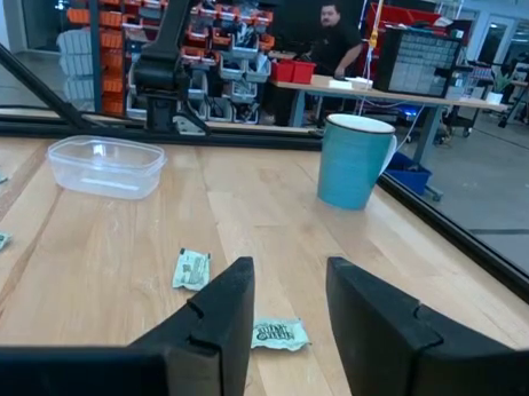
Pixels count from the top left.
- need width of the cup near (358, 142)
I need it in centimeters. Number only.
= 8.8
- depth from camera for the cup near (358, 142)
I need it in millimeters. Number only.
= 486
